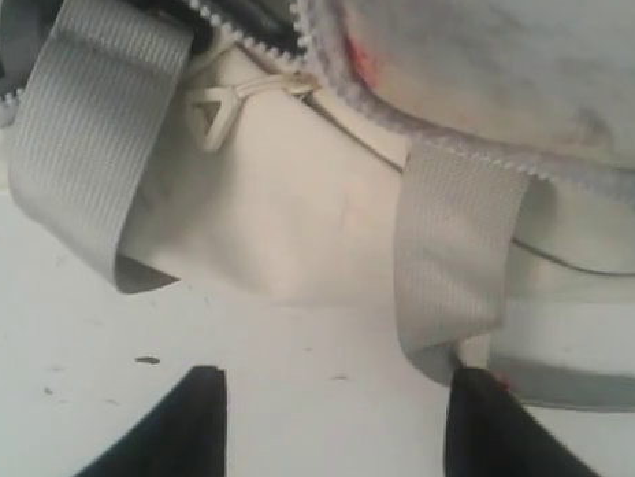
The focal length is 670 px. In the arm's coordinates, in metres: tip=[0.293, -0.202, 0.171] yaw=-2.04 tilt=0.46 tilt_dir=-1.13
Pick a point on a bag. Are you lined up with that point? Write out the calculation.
Bag: at (370, 162)
Spot straight below the gripper: (221, 308)
Gap right in the image ≈ 0.037 m
Gap up in the image ≈ 0.053 m
Image right, in the arm's axes = (cos(yaw), sin(yaw)) = (cos(-2.04), sin(-2.04)) = (-0.452, -0.892)
Image up, in the arm's axes = (-sin(yaw), cos(yaw)) = (0.892, -0.452)
Move = gap right × image right + gap up × image up = 0.037 × (-0.452, -0.892) + 0.053 × (0.892, -0.452) = (0.031, -0.057) m
Target = tip + move = (0.293, -0.202) + (0.031, -0.057) = (0.324, -0.259) m
Length of the move = √(0.031² + (-0.057)²) = 0.065 m
Lined up (within 0.02 m)? 0.065 ≥ 0.02, so no
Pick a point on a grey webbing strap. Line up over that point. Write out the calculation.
Grey webbing strap: at (103, 84)
Spot straight below the gripper: (221, 308)
Gap right in the image ≈ -0.042 m
Gap up in the image ≈ 0.075 m
Image right, in the arm's axes = (cos(yaw), sin(yaw)) = (cos(-2.04), sin(-2.04)) = (-0.452, -0.892)
Image up, in the arm's axes = (-sin(yaw), cos(yaw)) = (0.892, -0.452)
Move = gap right × image right + gap up × image up = -0.042 × (-0.452, -0.892) + 0.075 × (0.892, -0.452) = (0.086, 0.004) m
Target = tip + move = (0.293, -0.202) + (0.086, 0.004) = (0.379, -0.198) m
Length of the move = √(0.086² + 0.004²) = 0.086 m
Lined up before moving (within 0.02 m)? 0.086 ≥ 0.02, so no
